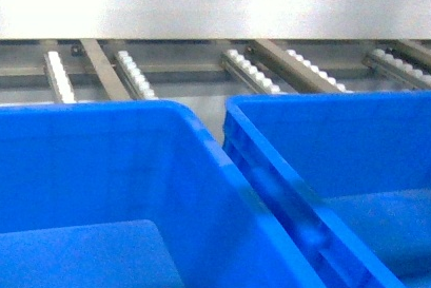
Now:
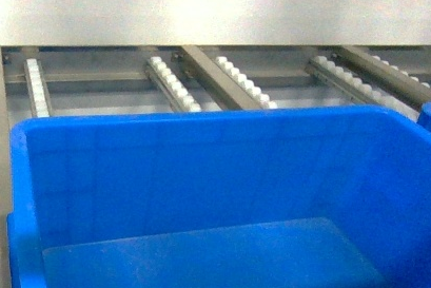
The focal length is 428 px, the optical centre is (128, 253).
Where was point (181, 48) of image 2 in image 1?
[255, 41]
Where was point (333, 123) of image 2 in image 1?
out of view
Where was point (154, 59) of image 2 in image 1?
[231, 52]
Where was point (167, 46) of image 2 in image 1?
[240, 40]
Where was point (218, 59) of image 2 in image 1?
[288, 52]
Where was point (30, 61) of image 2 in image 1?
[122, 53]
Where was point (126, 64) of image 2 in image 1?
[204, 57]
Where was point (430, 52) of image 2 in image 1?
out of view
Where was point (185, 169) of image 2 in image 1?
[340, 141]
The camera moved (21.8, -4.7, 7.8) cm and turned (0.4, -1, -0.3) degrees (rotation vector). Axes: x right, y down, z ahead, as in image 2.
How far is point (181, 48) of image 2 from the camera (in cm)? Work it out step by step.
In image 1: (255, 41)
Lens distortion: small
With the camera's turn undone = (255, 41) rotated by (-0.4, 1, 0.3) degrees = (264, 44)
Disparity in x = 264 - 181 = 83 px
Pixels from centre = 264 - 128 = 136 px
Depth = (focal length × move right - pixels from centre × move ahead) / disparity = (428 × 21.8 - 136 × 7.8) / 83 = (9330.4 - 1060.8) / 83 = 8269.6 / 83 = 99.6 cm
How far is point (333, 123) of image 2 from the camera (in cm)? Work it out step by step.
In image 1: out of view, so can't triangulate
Depth ≈ 47.1 cm
